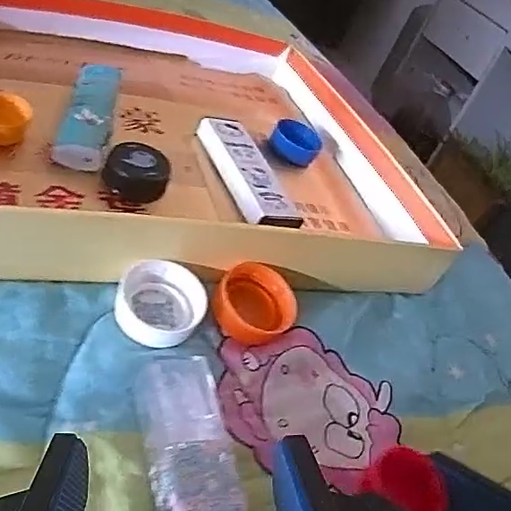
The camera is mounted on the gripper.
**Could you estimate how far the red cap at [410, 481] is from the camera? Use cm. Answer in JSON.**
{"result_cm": 16.1}

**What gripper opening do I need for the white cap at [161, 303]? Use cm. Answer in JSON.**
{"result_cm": 3.1}

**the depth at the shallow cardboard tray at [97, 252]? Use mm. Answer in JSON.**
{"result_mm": 188}

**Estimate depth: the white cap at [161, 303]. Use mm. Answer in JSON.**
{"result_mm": 197}

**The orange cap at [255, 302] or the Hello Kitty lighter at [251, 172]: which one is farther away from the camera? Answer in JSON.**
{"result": "Hello Kitty lighter"}

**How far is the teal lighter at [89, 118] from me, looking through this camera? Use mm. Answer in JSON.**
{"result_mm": 246}

